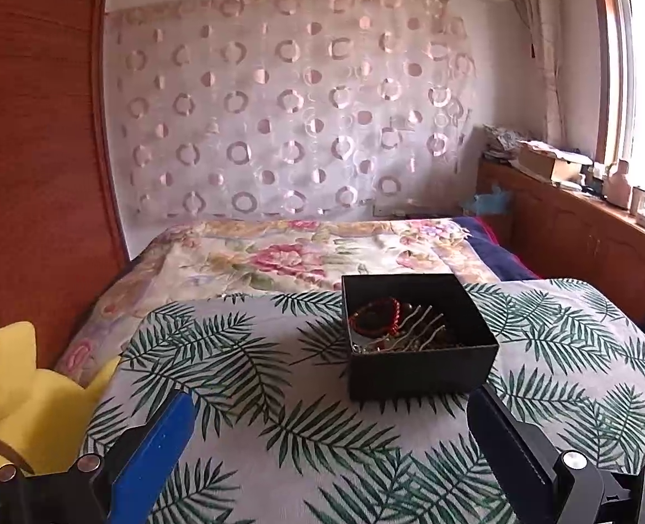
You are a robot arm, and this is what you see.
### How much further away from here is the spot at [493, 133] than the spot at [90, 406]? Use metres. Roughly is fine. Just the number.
1.52

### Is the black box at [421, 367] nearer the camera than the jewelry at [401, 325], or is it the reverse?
black box

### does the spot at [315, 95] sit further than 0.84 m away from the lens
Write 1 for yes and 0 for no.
1

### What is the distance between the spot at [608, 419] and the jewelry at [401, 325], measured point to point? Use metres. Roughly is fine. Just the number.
0.24

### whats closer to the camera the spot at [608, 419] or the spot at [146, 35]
spot at [608, 419]

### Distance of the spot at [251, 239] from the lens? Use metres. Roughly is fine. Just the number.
1.37

